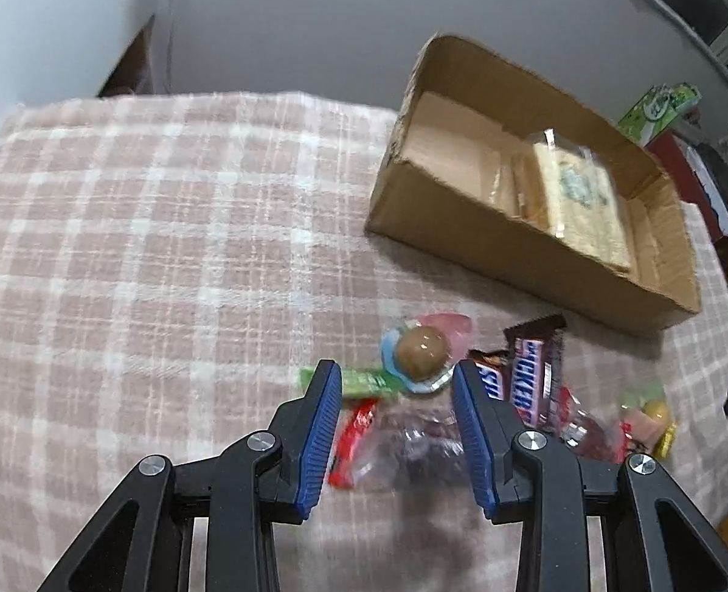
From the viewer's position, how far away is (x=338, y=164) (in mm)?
236

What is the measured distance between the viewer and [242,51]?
1.876 ft

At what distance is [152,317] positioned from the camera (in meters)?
0.171

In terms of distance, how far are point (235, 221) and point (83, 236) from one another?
9.8 centimetres

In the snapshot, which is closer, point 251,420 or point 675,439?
point 251,420

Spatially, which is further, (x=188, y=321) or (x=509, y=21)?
(x=509, y=21)

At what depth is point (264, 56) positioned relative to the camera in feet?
1.940

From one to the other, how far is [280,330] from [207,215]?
0.265 ft

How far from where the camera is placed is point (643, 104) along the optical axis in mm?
664

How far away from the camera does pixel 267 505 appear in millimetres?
69

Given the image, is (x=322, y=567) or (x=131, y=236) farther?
(x=131, y=236)

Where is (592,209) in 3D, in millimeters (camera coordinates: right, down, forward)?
(167, -62, 233)

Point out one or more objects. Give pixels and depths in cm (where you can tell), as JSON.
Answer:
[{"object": "cardboard box", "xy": [436, 229], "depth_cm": 19.7}, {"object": "red bar", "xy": [354, 438], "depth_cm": 17.3}, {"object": "clear-wrapped cracker pack", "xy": [579, 201]}, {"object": "blue wrapper", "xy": [421, 347], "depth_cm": 18.2}, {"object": "checked table cloth", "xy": [132, 235], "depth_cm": 18.3}, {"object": "green stick pack", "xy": [366, 384], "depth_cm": 18.5}]

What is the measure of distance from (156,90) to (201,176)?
0.633m

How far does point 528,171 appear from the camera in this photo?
25.2 cm

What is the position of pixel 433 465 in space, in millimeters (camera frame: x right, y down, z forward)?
(34, 87, 174)

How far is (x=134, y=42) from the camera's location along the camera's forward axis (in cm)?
46.9

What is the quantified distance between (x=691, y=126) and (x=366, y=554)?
3.659 ft
